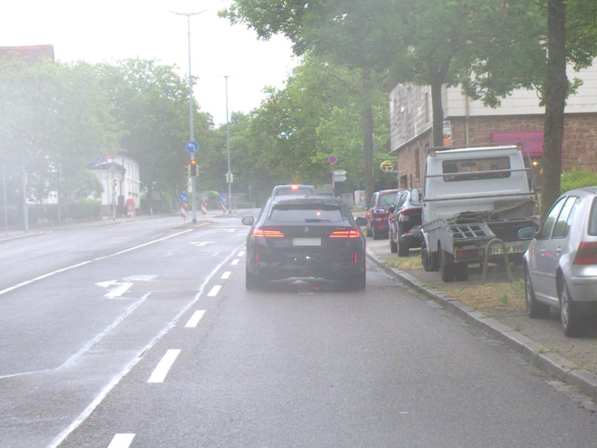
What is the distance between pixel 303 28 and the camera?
3604cm

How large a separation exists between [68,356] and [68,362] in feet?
2.16

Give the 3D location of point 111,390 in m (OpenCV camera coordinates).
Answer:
(-1.45, 1.28, 13.67)

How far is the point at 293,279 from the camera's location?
90.3ft

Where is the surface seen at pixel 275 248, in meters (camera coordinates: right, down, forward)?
(-0.34, 0.37, 26.64)

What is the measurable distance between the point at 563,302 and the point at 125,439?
646 centimetres

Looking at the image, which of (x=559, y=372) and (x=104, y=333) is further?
(x=104, y=333)

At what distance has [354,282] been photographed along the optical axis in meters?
27.3

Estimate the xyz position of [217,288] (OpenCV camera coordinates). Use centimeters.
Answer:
(-126, 100, 2758)

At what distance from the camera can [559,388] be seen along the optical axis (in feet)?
44.4

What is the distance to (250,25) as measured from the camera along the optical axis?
35944 millimetres

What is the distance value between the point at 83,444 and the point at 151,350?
654 cm

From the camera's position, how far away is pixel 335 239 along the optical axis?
26636 mm

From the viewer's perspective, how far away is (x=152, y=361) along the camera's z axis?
15596 mm

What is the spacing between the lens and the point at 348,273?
26608 mm

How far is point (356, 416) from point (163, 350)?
5.29 meters

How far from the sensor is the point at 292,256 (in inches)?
1045

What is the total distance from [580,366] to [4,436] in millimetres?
5539

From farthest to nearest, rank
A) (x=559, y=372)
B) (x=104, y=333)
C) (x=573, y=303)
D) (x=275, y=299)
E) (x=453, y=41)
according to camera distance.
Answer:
(x=453, y=41), (x=275, y=299), (x=104, y=333), (x=573, y=303), (x=559, y=372)

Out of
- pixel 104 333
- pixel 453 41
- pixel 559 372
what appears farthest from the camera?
pixel 453 41

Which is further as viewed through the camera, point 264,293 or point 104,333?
point 264,293

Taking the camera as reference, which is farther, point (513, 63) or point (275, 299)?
point (513, 63)

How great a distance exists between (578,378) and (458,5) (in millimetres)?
19376
